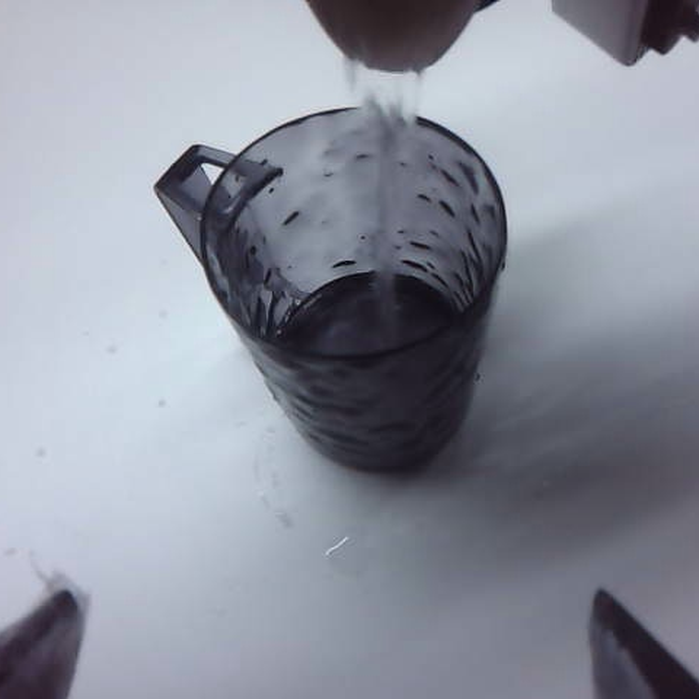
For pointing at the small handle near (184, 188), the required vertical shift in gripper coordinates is up.
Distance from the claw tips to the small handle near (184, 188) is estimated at 13.6 cm.
